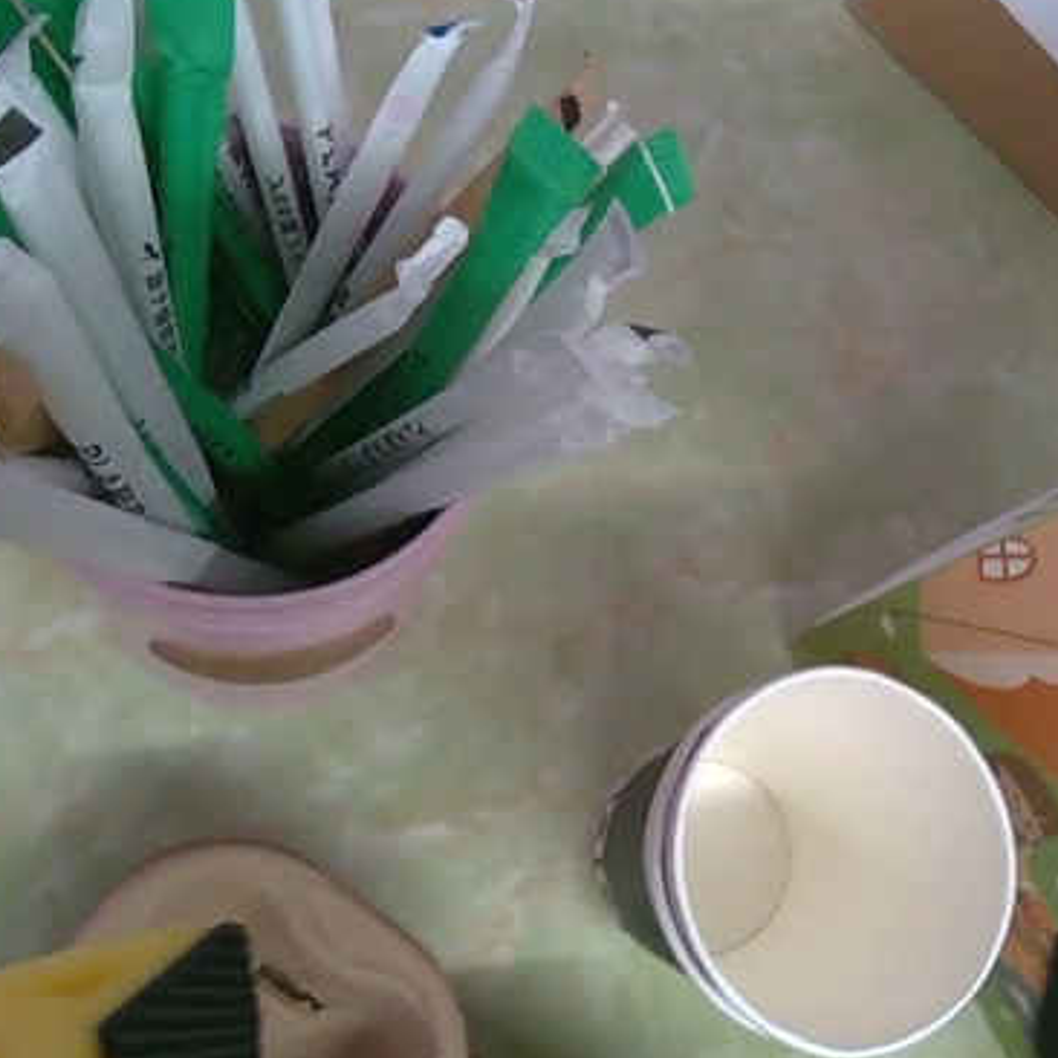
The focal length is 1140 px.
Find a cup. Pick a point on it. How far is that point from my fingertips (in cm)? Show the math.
Where the fingertips would meet: pixel (643, 912), depth ≈ 9.5 cm
Cup: pixel (836, 862), depth ≈ 34.6 cm
Ahead = object depth - fingertip depth = 34.6 - 9.5 = 25.1 cm
Right of the fingertips ≈ 6.2 cm
Down from the fingertips ≈ 6.3 cm
Distance = √(ahead² + right² + down²) = √(25.1² + 6.2² + 6.3²) = 26.6 cm
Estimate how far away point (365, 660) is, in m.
0.364
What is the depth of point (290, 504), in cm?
27.5
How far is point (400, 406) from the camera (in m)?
0.234
